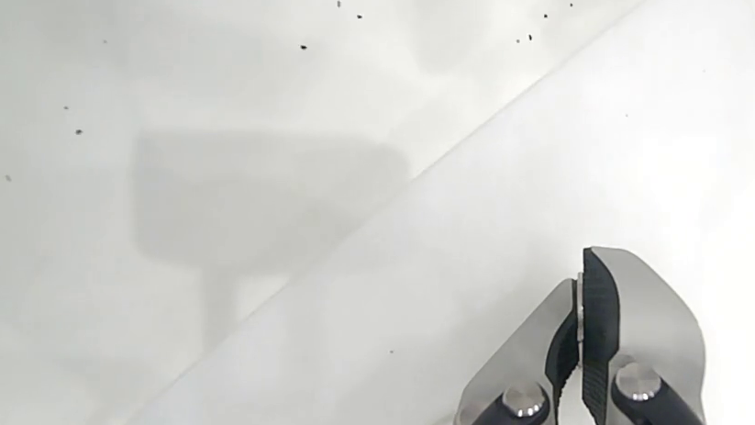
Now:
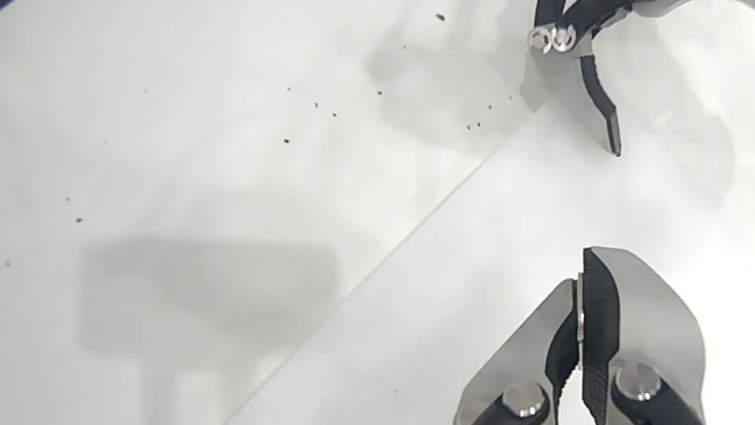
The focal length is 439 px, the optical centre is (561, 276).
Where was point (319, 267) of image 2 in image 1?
[337, 198]
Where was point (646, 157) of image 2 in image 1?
[730, 91]
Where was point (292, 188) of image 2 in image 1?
[309, 104]
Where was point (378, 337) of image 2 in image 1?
[398, 280]
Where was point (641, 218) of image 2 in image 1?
[714, 166]
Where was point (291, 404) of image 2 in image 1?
[304, 343]
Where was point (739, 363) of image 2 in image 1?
out of view
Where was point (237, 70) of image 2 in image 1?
out of view
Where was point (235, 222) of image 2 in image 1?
[247, 141]
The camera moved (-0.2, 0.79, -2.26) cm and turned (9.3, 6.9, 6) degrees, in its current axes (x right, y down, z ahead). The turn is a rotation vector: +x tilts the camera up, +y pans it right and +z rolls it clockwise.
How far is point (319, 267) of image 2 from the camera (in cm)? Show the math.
Same point in image 1: (337, 198)
Lens distortion: too large to triangulate
Depth ≈ 14.5 cm
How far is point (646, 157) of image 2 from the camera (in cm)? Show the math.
Same point in image 1: (730, 91)
Lens distortion: small
Without the rotation = (730, 91) rotated by (-9.3, -6.9, -6) degrees = (650, 163)
Disparity in y = 163 − 157 = 6 px, too small to triangulate
Depth ≈ 20.7 cm
